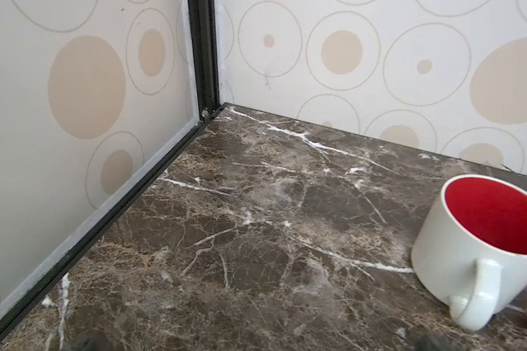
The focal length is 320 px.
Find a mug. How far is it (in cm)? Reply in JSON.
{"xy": [484, 218], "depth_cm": 29.1}
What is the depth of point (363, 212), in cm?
35.9
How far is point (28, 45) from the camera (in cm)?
28.0
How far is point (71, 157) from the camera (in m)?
0.354
